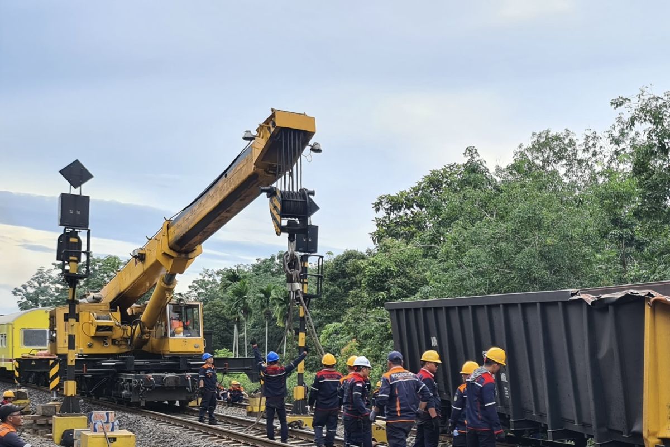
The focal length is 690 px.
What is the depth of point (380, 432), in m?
11.273
